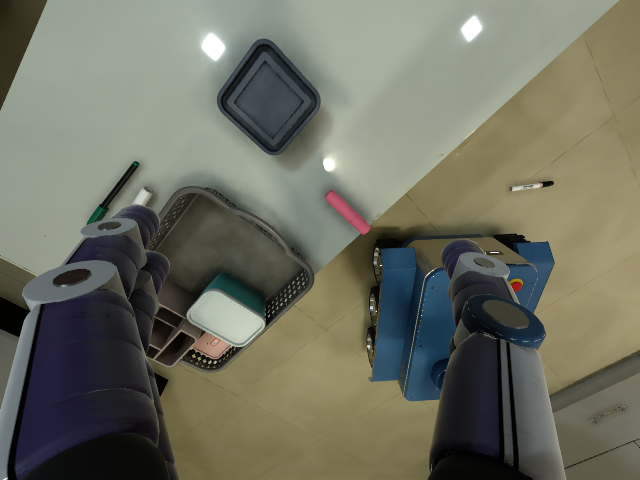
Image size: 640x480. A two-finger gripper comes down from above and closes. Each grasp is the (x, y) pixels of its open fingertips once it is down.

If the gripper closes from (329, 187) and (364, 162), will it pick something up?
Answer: No

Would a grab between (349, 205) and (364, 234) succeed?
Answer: No

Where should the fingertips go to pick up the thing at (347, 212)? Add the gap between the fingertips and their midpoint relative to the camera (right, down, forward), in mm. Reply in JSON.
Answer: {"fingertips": [[338, 218], [356, 201]], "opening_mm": 42, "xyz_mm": [46, -51, 454]}

